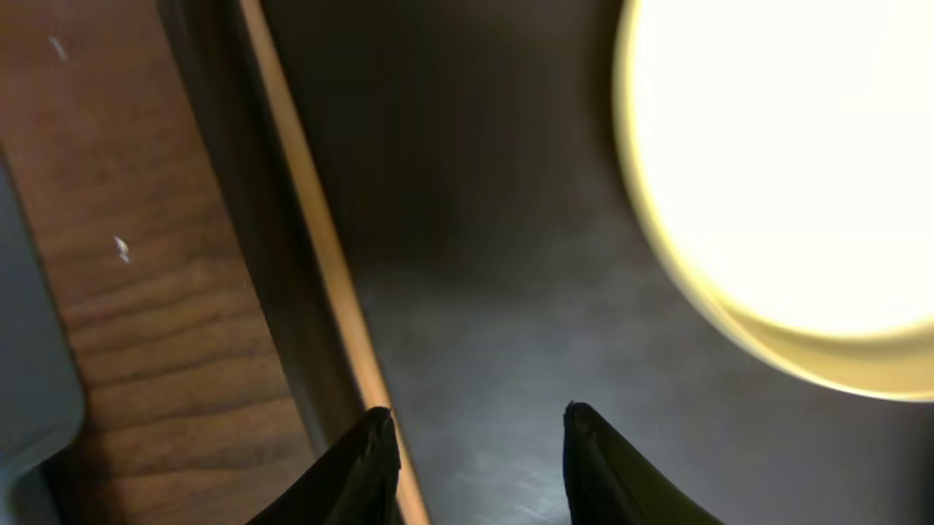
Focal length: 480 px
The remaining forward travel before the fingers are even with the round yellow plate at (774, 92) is 10 centimetres.
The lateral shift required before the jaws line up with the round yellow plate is 10 centimetres to the right.
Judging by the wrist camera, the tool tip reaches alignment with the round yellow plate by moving up.
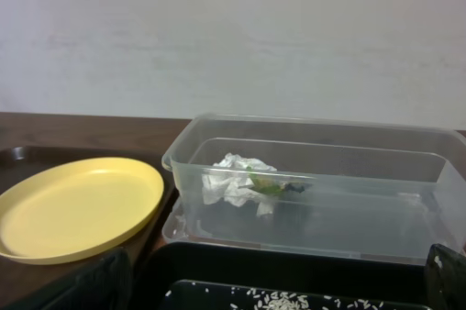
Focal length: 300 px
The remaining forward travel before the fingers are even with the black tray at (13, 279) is 13 centimetres.
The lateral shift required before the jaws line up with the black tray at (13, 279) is 24 centimetres to the left.
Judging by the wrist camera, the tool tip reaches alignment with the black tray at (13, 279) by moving down.
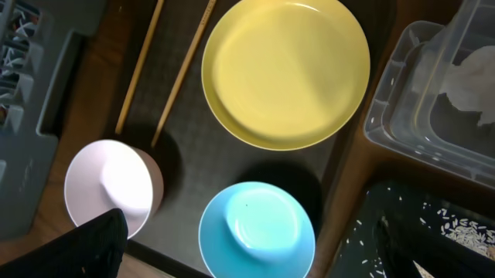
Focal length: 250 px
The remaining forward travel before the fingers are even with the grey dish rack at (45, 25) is 25 centimetres.
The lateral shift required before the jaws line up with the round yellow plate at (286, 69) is 5 centimetres to the right.
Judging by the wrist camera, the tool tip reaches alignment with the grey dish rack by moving up.
